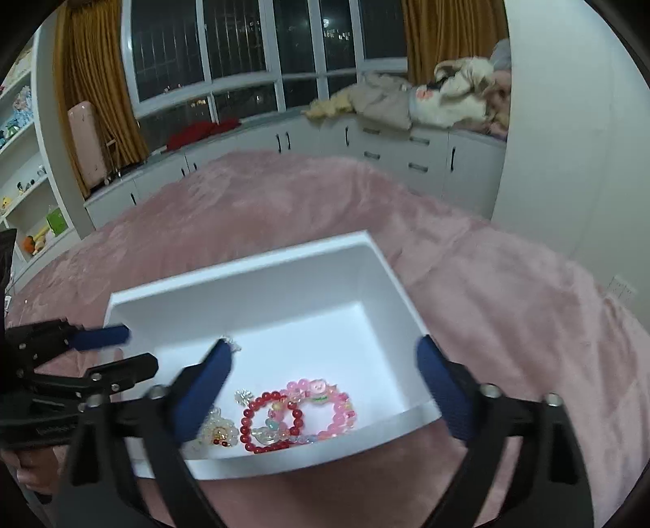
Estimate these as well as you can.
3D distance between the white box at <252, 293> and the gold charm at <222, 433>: 6 inches
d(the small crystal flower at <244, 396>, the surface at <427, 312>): 9 inches
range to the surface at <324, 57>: 75 inches
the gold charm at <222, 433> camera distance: 8 inches
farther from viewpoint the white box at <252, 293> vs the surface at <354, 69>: the surface at <354, 69>
